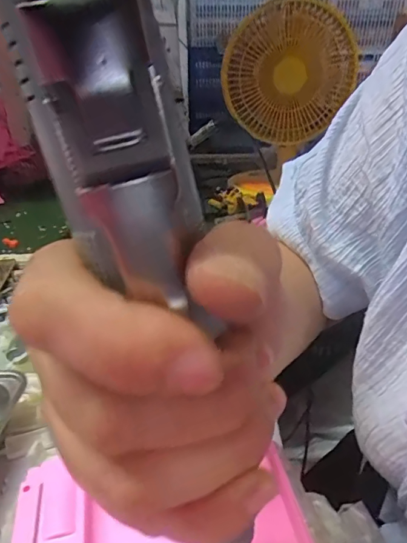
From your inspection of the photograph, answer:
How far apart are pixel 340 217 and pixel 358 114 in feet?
0.21

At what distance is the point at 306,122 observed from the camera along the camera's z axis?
75.8 centimetres

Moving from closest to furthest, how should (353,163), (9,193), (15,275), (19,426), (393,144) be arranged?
(393,144)
(353,163)
(19,426)
(15,275)
(9,193)

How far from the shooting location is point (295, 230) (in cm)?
32.3

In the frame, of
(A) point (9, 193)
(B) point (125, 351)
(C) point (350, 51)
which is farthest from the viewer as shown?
(A) point (9, 193)

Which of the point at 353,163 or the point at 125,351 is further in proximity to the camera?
the point at 353,163

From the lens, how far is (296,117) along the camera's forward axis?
75.7 centimetres

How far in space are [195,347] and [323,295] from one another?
0.24 m

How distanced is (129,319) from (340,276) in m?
0.25

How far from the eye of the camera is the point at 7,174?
1.00 m

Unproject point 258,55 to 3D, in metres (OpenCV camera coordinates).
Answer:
(0.084, -0.330, 0.678)

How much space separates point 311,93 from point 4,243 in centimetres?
56.7

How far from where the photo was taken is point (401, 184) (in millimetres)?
247

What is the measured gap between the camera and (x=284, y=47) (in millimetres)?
707

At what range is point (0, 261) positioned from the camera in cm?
60.4

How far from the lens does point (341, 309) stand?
32.7 cm

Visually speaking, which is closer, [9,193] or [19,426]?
[19,426]

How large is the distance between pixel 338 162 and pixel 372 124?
3.2 cm

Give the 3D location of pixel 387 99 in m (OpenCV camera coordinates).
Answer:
(0.107, -0.100, 0.257)

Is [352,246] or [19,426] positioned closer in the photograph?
[352,246]

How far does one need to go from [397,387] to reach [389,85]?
7.03 inches

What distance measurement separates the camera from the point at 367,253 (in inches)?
11.60

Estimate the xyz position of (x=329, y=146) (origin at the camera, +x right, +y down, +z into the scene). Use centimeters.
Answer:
(8.6, -8.5, 30.1)
